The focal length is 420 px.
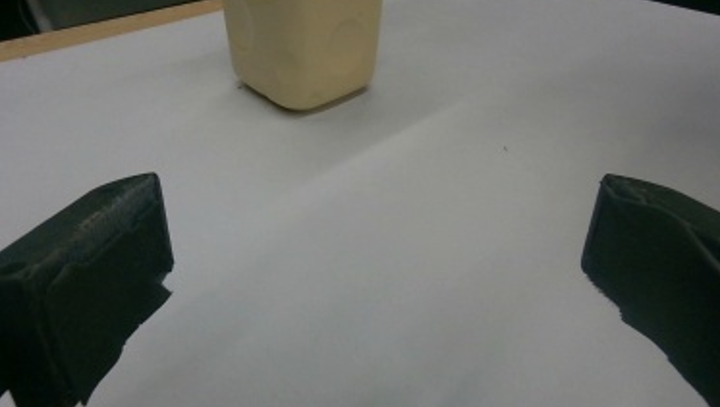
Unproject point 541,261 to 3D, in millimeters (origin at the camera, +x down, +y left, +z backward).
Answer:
(27, -85, -199)

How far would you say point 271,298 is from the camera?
172mm

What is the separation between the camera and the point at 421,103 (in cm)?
30.3

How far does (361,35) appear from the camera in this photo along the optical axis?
0.266 m

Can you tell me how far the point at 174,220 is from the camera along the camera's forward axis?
7.87 inches

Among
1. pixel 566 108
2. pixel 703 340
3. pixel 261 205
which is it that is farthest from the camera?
pixel 566 108

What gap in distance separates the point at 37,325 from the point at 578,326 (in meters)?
0.183

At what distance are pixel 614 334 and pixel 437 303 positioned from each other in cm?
7.2

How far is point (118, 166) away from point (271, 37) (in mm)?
113

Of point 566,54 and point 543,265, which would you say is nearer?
point 543,265

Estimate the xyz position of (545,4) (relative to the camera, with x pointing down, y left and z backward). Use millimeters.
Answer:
(-230, -214, -488)

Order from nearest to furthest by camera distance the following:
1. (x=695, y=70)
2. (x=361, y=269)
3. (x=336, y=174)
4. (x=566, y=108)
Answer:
(x=361, y=269) → (x=336, y=174) → (x=566, y=108) → (x=695, y=70)

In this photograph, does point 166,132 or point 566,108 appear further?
point 566,108

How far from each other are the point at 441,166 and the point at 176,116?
17.1cm

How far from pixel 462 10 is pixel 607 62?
0.524 ft

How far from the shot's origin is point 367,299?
17.5 centimetres

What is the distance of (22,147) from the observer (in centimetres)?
23.3

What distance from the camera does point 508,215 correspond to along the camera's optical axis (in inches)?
8.75

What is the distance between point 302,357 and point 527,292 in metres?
0.102

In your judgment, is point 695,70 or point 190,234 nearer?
point 190,234

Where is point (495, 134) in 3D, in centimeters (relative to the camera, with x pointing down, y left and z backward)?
(-4.6, -8.9, -28.0)

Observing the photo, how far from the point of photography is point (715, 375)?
6.3 centimetres

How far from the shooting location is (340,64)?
0.266 metres
